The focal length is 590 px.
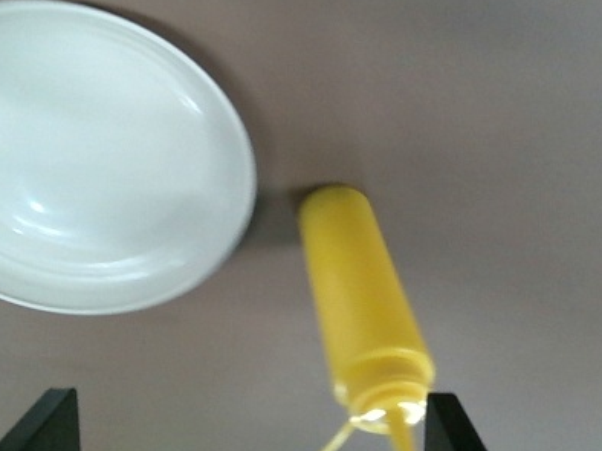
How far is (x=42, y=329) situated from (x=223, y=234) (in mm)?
159

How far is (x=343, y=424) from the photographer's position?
1.748 feet

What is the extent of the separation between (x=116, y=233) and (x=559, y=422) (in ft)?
1.484

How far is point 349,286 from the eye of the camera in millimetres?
315

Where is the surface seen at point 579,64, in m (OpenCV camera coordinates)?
(0.167, -0.096, 0.349)

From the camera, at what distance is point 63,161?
342 millimetres

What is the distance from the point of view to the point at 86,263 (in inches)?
15.15

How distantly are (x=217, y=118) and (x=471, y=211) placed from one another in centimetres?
18.6

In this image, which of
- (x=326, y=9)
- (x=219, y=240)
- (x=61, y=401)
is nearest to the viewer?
(x=61, y=401)

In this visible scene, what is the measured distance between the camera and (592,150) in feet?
1.270

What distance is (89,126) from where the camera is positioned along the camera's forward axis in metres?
0.330

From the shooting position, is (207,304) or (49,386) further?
(49,386)

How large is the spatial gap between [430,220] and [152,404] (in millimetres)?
268

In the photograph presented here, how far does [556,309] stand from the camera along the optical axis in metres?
0.475

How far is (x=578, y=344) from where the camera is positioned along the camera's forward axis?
506mm

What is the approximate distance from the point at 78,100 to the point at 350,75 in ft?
0.500

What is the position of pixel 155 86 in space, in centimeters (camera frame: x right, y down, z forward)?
(-8.0, -7.6, 32.0)

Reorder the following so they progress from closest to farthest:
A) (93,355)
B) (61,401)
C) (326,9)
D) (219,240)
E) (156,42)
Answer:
(61,401), (156,42), (326,9), (219,240), (93,355)

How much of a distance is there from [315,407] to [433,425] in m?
0.386

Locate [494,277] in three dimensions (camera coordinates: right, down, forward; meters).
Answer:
(0.144, 0.038, 0.444)

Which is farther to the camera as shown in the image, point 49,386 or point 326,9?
point 49,386

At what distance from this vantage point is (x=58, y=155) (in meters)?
0.339

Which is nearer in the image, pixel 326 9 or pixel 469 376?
pixel 326 9
